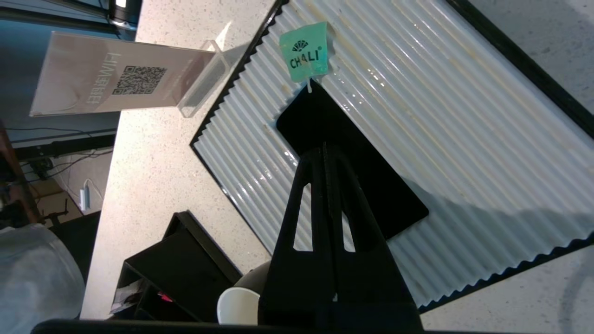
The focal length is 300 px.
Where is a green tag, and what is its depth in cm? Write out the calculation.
Pixel: (304, 51)
Edge pixels: (301, 26), (318, 75)
Span in pixels = sqrt((318 - 301)^2 + (75 - 26)^2) = 52 px
Physical span: about 2.0 cm
Depth = focal length * physical span / span in pixels = 300 * 2.0 / 52 = 11.5 cm
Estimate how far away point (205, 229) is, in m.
0.426
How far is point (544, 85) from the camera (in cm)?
8.3
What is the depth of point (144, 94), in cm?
31.9
